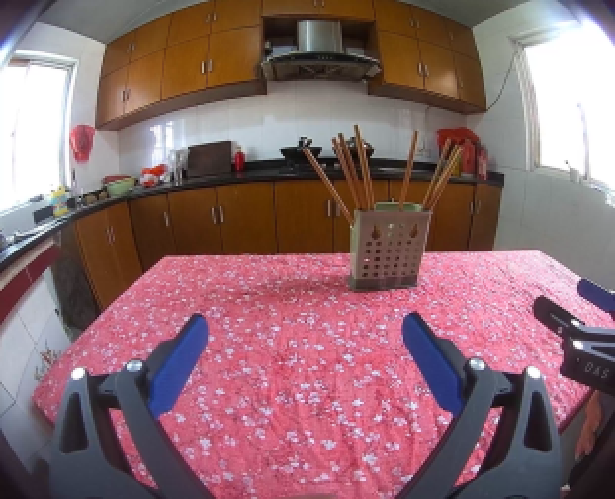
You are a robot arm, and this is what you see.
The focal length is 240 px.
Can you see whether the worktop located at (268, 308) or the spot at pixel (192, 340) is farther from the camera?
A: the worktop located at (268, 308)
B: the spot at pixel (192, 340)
A
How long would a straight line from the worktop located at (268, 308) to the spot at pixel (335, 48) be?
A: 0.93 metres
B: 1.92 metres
B
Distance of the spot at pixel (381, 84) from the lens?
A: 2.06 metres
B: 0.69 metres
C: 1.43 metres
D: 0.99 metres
C
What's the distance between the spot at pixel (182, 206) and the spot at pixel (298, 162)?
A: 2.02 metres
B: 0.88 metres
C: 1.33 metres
B
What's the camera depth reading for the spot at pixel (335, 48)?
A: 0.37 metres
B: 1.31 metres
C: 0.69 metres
B
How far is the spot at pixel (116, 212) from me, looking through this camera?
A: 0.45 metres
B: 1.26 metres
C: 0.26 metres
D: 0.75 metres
B
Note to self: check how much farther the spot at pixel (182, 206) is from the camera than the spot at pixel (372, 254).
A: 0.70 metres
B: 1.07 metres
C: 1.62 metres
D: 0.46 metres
B
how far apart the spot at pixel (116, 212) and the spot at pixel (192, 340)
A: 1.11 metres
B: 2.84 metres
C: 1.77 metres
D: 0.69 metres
C
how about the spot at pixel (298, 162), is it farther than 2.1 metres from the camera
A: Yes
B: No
B
